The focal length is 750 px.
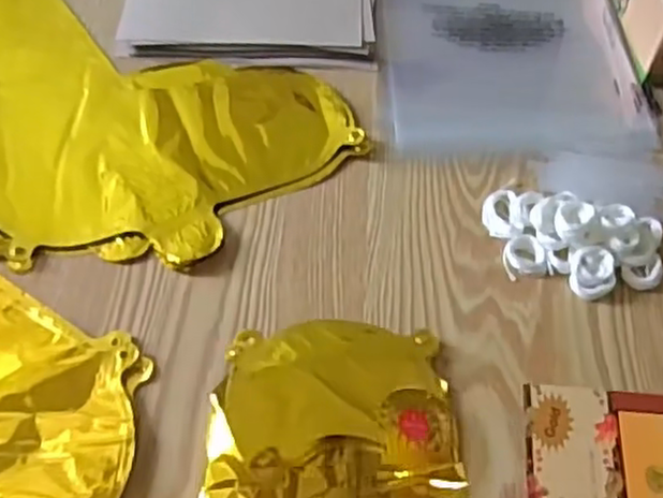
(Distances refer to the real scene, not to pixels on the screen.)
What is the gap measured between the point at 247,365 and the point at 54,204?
0.183m

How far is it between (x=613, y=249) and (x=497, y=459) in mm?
159

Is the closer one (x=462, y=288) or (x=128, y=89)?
(x=462, y=288)

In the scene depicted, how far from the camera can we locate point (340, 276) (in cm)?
49.4

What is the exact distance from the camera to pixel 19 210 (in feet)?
1.704

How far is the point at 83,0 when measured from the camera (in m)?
0.644

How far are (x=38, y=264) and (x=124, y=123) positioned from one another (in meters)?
0.124

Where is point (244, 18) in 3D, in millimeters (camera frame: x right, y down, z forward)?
(-74, -196, 634)

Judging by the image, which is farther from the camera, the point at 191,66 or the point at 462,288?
the point at 191,66

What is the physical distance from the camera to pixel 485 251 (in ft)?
1.645

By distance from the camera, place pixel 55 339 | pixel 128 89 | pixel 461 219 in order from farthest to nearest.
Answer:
pixel 128 89 → pixel 461 219 → pixel 55 339

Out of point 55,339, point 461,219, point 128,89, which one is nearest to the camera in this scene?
point 55,339

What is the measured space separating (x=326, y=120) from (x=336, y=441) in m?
0.264

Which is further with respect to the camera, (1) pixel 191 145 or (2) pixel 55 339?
(1) pixel 191 145

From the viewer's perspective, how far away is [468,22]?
2.070 ft

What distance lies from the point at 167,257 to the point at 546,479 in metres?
0.267

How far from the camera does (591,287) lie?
0.477 m

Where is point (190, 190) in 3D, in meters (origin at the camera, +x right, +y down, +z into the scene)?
(-0.096, -0.041, 0.528)

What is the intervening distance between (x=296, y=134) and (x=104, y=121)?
143 millimetres

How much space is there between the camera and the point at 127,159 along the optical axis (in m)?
0.545

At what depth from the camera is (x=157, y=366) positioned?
461 millimetres

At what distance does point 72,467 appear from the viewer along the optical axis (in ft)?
1.388

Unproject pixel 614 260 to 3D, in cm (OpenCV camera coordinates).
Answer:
(18.6, 0.8, 48.0)
